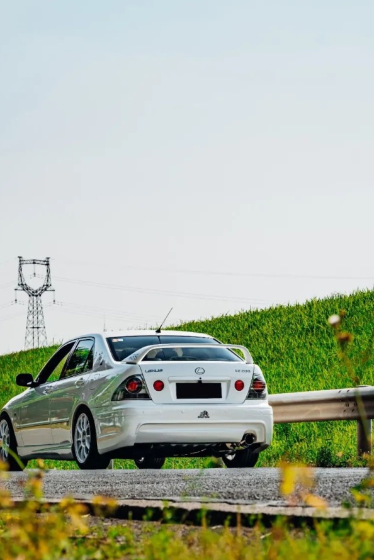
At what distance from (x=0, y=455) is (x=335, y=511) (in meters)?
10.1

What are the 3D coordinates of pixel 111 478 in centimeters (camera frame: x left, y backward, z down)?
(70, -961, 184)

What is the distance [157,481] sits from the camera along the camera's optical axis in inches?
354

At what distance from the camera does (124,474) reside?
10158 mm

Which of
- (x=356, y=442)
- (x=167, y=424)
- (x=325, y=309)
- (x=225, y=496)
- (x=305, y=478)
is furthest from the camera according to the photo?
(x=325, y=309)

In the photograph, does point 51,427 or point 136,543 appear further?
point 51,427

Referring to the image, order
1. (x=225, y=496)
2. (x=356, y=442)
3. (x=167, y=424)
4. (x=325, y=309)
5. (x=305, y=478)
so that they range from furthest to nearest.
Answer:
(x=325, y=309) → (x=356, y=442) → (x=167, y=424) → (x=225, y=496) → (x=305, y=478)

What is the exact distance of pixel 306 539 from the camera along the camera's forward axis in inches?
171

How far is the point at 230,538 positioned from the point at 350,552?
2.38ft

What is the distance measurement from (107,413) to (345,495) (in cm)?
516

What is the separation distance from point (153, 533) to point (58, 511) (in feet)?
2.08

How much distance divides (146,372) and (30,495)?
183 inches

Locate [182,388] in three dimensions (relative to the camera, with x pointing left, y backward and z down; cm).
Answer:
(5, -1145, 120)

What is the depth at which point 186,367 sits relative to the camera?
11.5 m

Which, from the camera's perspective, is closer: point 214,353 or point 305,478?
point 305,478

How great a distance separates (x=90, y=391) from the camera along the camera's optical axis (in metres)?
11.9

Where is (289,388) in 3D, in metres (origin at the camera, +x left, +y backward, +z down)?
(-2.05, -20.77, 2.16)

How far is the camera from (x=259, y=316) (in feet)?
112

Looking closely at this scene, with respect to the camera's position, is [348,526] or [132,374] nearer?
[348,526]

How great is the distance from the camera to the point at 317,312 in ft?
107

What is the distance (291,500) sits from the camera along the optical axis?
5.83m

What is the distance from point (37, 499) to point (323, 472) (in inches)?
197

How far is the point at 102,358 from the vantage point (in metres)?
12.1
